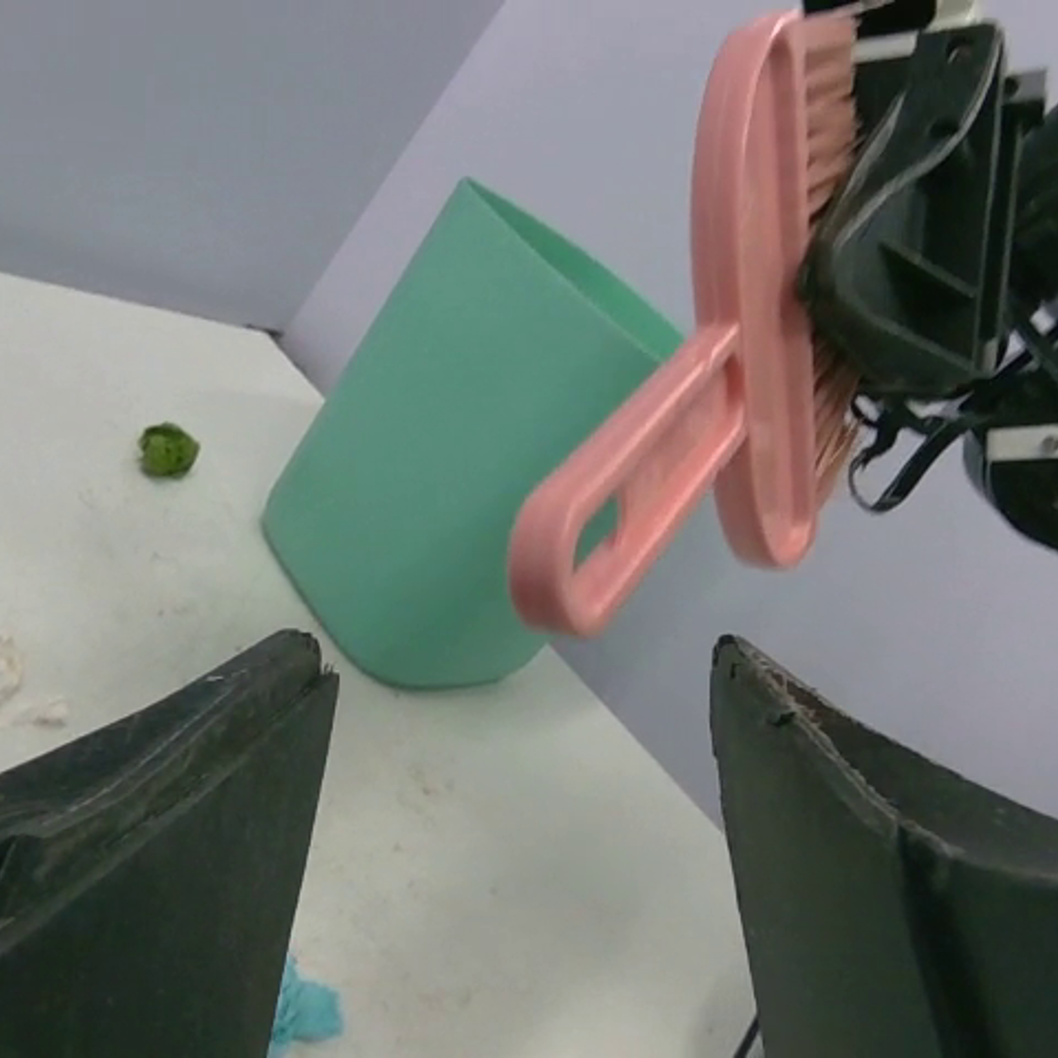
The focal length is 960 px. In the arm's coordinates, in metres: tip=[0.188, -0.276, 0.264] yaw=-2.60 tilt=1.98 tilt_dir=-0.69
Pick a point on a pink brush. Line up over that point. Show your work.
Pink brush: at (724, 428)
Where the gripper would land: (513, 648)
Error right in the picture ≈ 0.012 m
Error up in the picture ≈ 0.036 m
Picture right, in the arm's axes = (cos(yaw), sin(yaw)) = (cos(-2.60), sin(-2.60)) = (-0.857, -0.516)
Picture up, in the arm's axes = (-sin(yaw), cos(yaw)) = (0.516, -0.857)
Move = error right × picture right + error up × picture up = 0.012 × (-0.857, -0.516) + 0.036 × (0.516, -0.857) = (0.008, -0.037) m
New position = tip + move = (0.188, -0.276) + (0.008, -0.037) = (0.196, -0.313) m
Distance to move = √(0.008² + (-0.037)²) = 0.038 m
Lined up before the move (within 0.02 m)? 0.038 ≥ 0.02, so no
